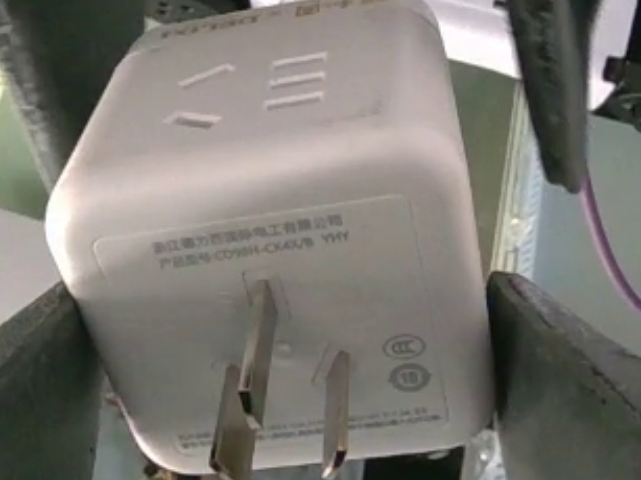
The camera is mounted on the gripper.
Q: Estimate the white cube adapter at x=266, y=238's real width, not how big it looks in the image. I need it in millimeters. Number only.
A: 55
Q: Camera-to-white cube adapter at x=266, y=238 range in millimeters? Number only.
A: 117
